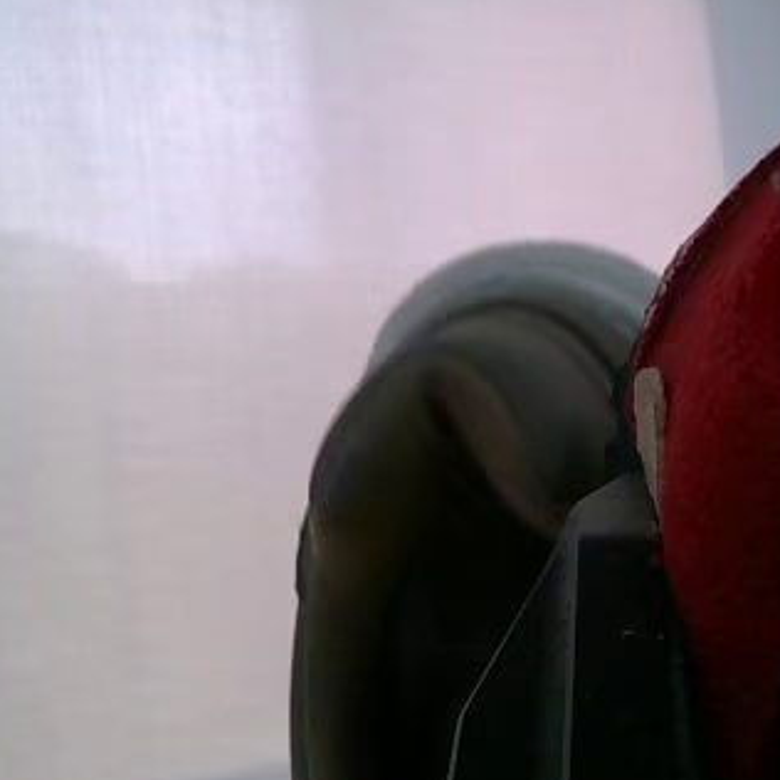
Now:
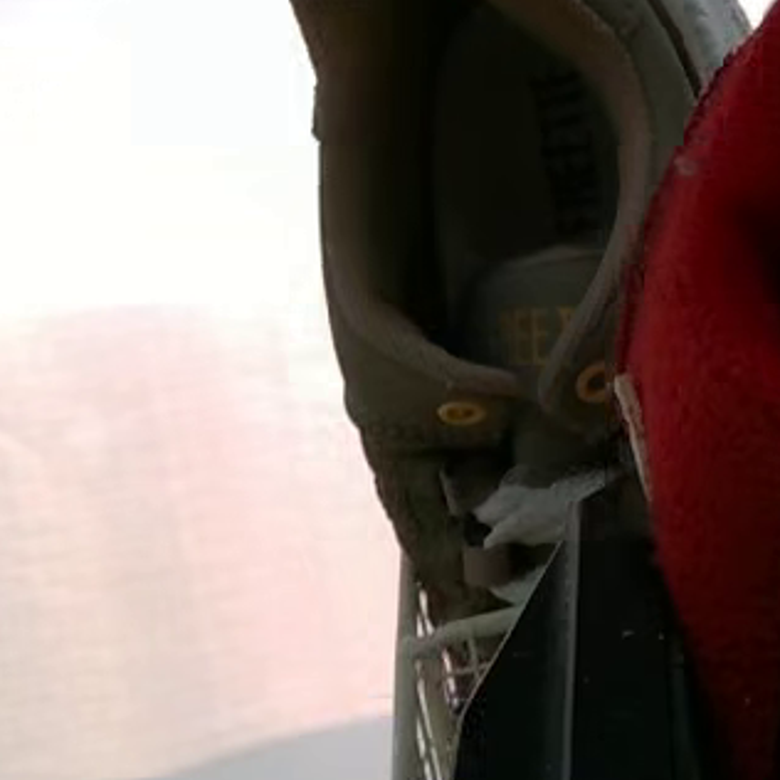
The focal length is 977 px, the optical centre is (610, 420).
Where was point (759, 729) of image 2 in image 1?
on the gripper
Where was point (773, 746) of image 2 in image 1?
on the gripper
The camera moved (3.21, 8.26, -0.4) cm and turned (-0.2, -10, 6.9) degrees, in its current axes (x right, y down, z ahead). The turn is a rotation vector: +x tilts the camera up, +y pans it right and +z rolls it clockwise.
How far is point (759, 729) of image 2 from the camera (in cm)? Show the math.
Match in image 1: it moves with the camera, so can't triangulate
Estimated depth ≈ 6.7 cm
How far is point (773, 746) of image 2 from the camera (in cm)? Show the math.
Match in image 1: it moves with the camera, so can't triangulate
Estimated depth ≈ 6.7 cm
